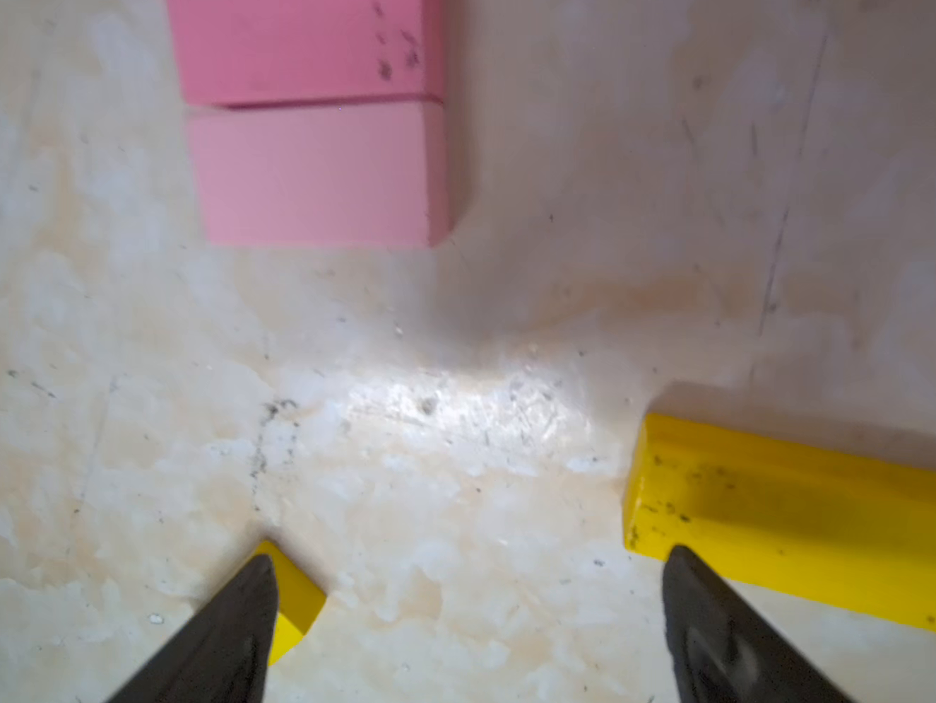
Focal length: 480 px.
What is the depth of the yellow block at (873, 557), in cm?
10.2
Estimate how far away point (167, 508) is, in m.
0.175
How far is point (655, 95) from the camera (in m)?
0.100
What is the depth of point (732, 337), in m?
0.111
